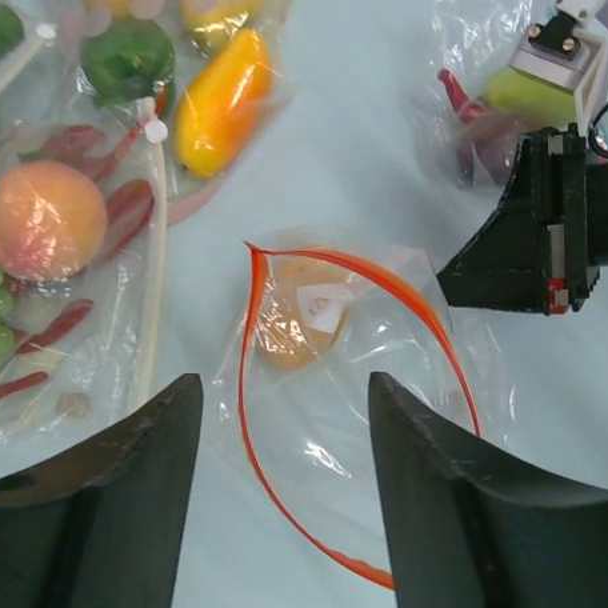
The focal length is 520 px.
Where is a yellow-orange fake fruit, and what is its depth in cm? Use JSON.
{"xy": [224, 103], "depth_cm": 39.3}
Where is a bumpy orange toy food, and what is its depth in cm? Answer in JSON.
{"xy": [47, 214], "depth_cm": 31.8}
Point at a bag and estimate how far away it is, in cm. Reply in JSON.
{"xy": [11, 254], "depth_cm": 31.7}
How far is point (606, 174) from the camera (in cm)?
25.8
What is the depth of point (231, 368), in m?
0.38
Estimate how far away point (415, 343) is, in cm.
39.2
